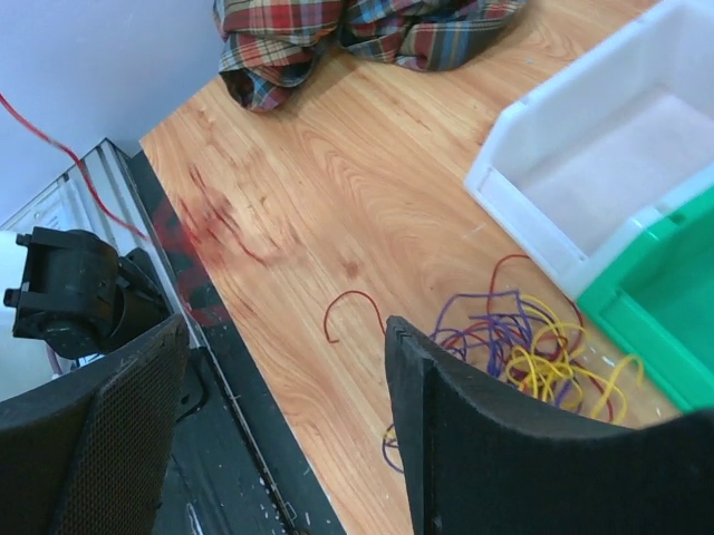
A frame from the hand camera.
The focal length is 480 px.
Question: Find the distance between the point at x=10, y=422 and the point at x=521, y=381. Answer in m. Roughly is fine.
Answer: about 0.29 m

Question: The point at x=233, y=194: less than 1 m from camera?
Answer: yes

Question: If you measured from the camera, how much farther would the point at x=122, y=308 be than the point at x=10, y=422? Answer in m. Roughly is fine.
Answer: about 0.33 m

